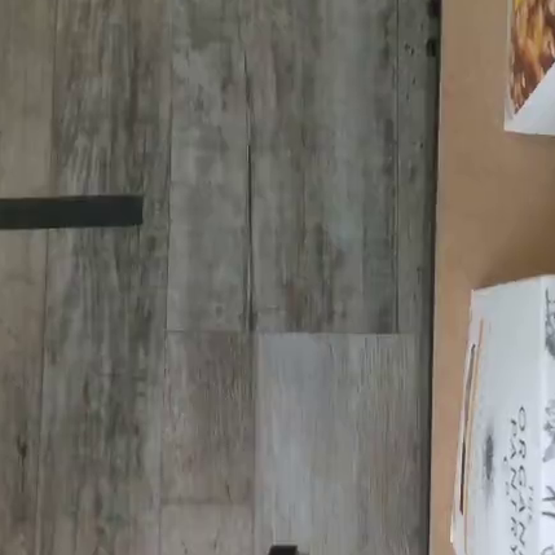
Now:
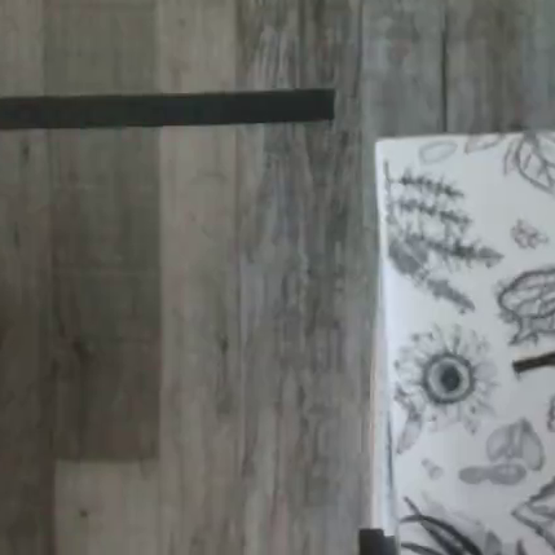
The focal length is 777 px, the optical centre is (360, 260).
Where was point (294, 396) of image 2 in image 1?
[92, 504]
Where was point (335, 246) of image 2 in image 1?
[139, 349]
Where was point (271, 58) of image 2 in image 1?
[83, 165]
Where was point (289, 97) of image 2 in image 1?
[99, 203]
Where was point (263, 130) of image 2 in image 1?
[72, 234]
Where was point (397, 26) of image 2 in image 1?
[205, 137]
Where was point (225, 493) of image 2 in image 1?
out of view
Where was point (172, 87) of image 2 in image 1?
out of view
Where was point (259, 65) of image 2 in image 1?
[71, 171]
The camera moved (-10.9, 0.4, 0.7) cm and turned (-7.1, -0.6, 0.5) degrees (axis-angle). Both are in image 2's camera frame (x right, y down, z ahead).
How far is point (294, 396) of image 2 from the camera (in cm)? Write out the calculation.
In image 1: (92, 504)
Lens distortion: small
With the camera's turn undone = (92, 504) rotated by (7.1, 0.6, -0.5) degrees = (111, 403)
Shift in x = 111 - 294 = -183 px
Pixels from centre = 111 - 360 = -249 px
Depth = (focal length × move right - pixels from centre × move ahead) / shift = (777 × (-10.9) - (-249) × 0.7) / (-183) = (-8469.3 - (-174.3)) / (-183) = -8295 / (-183) = 45.3 cm
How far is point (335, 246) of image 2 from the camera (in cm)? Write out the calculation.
In image 1: (139, 349)
Lens distortion: small
With the camera's turn undone = (139, 349) rotated by (7.1, 0.6, -0.5) degrees = (150, 254)
Shift in x = 150 - 335 = -185 px
Pixels from centre = 150 - 360 = -210 px
Depth = (focal length × move right - pixels from centre × move ahead) / shift = (777 × (-10.9) - (-210) × 0.7) / (-185) = (-8469.3 - (-147)) / (-185) = -8322.3 / (-185) = 45.0 cm
